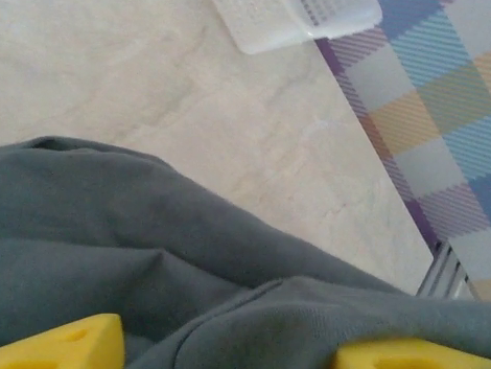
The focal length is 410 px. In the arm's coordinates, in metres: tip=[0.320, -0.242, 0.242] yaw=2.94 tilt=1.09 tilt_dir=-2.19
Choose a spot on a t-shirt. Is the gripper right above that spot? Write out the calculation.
T-shirt: at (144, 262)
Where the gripper would land: (213, 335)
Offset right in the image ≈ 0.044 m (as if seen from straight overhead; perspective puts the point's pixel left of the landing spot)
Offset up in the image ≈ 0.053 m
Image right, in the arm's axes = (cos(yaw), sin(yaw)) = (cos(2.94), sin(2.94)) = (-0.980, 0.200)
Image up, in the arm's axes = (-sin(yaw), cos(yaw)) = (-0.200, -0.980)
Move = offset right × image right + offset up × image up = 0.044 × (-0.980, 0.200) + 0.053 × (-0.200, -0.980) = (-0.054, -0.043) m
Goal = tip + move = (0.320, -0.242) + (-0.054, -0.043) = (0.266, -0.285) m
Distance to move = √((-0.054)² + (-0.043)²) = 0.069 m
Lined up (within 0.02 m)? 0.069 ≥ 0.02, so no
